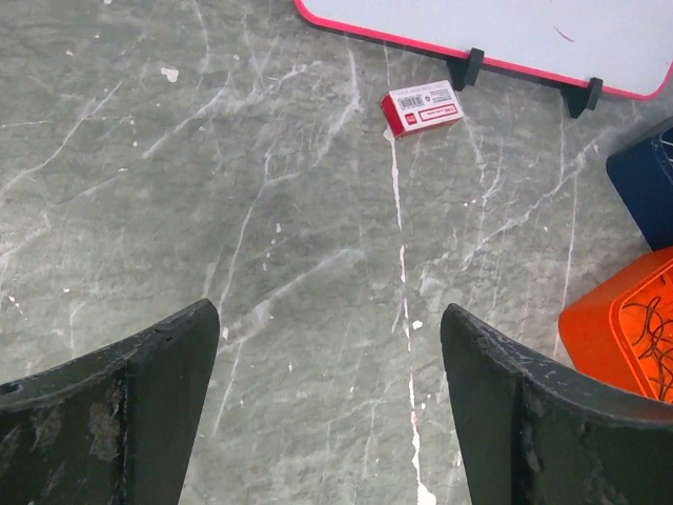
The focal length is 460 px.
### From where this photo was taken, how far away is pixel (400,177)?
Roughly 0.380 m.

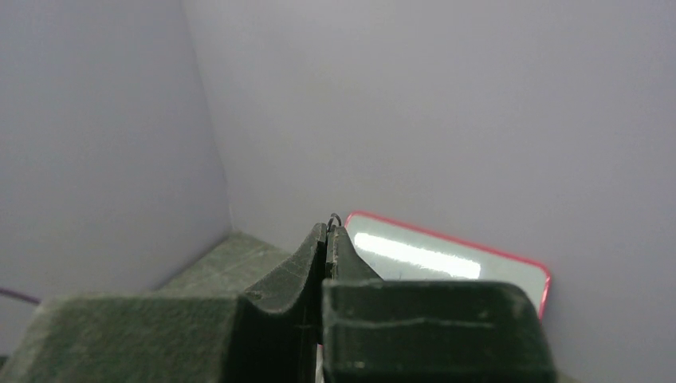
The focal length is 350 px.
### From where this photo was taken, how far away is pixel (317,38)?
Roughly 0.637 m.

